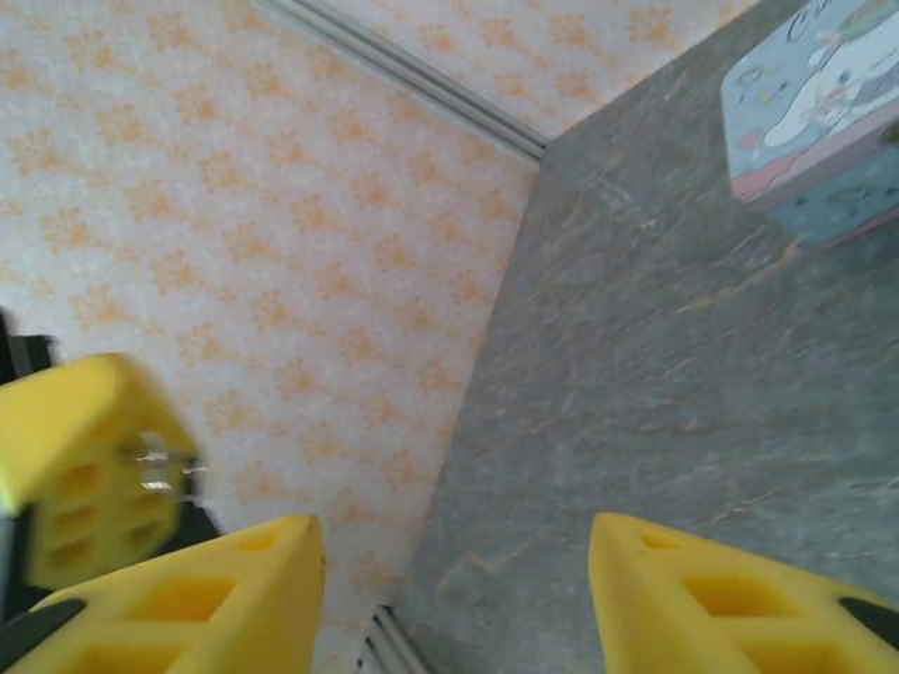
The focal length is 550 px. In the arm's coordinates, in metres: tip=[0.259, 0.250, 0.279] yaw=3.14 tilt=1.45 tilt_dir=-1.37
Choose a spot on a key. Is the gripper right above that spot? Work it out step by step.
Key: pixel (159, 465)
Where the gripper would land: right of the picture
Offset right in the picture ~ -0.079 m
Offset up in the picture ~ 0.046 m
Picture right, in the arm's axes = (cos(yaw), sin(yaw)) = (cos(3.14), sin(3.14)) = (-1.000, 0.002)
Picture up, in the arm's axes = (-sin(yaw), cos(yaw)) = (-0.002, -1.000)
Move = offset right * picture right + offset up * picture up = -0.079 * (-1.000, 0.002) + 0.046 * (-0.002, -1.000) = (0.079, -0.046) m
New position = tip + move = (0.259, 0.250) + (0.079, -0.046) = (0.338, 0.204) m
Distance to move = sqrt(0.079**2 + (-0.046)**2) = 0.091 m
Lined up (within 0.02 m)? 0.091 >= 0.02, so no
